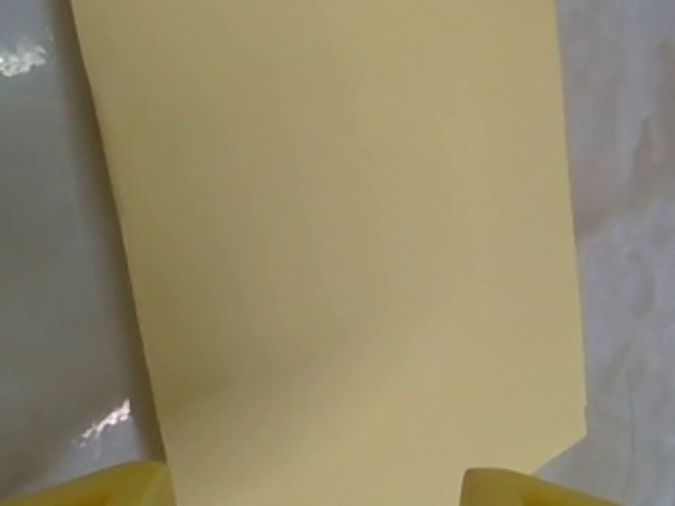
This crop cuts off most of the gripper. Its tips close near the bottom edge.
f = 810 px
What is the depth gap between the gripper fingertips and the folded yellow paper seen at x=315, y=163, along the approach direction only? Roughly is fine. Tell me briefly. Something like 5 cm.
